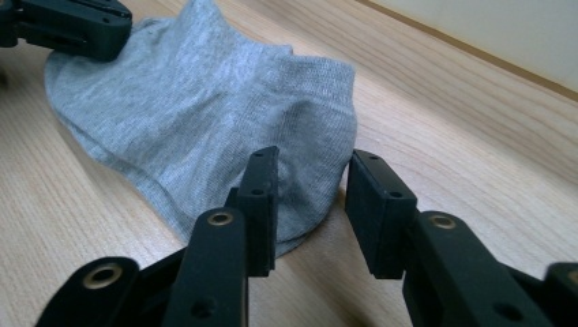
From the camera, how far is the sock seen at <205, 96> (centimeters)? 12
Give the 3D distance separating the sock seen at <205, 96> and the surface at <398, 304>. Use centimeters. 10
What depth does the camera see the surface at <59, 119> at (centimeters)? 14
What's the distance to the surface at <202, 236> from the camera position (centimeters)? 6
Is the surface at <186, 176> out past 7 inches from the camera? No
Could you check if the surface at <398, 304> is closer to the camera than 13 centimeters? Yes
